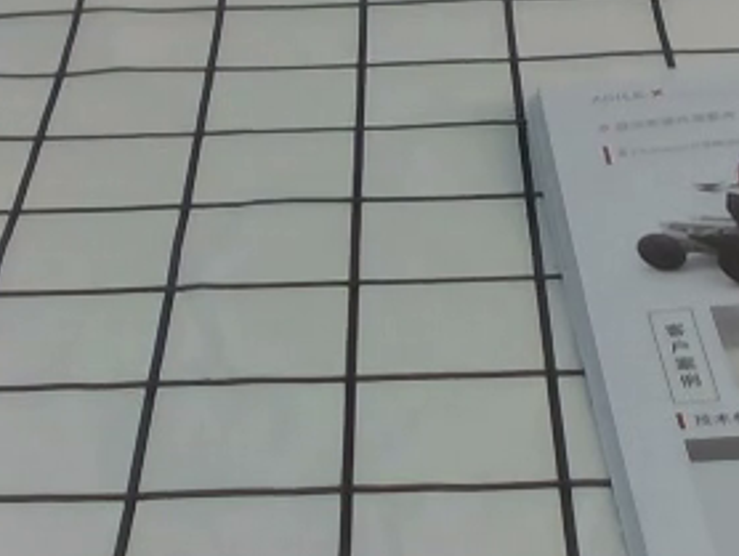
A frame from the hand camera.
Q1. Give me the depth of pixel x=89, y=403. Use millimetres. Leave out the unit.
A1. 441

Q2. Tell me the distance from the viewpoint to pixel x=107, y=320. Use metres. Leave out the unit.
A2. 0.473

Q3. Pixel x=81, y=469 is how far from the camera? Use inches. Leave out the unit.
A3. 16.5

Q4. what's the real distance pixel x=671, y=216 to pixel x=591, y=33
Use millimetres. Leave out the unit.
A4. 132

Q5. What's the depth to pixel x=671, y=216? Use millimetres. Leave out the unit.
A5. 482

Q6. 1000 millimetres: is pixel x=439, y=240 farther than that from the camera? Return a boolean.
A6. False

